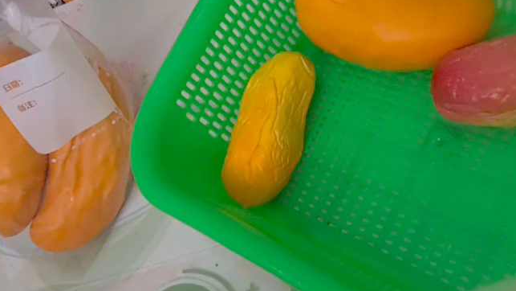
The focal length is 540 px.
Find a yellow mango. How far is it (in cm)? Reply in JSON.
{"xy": [262, 158], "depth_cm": 40.2}
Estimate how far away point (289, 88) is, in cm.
41.5
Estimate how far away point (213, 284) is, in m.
0.432
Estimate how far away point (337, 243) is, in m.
0.397
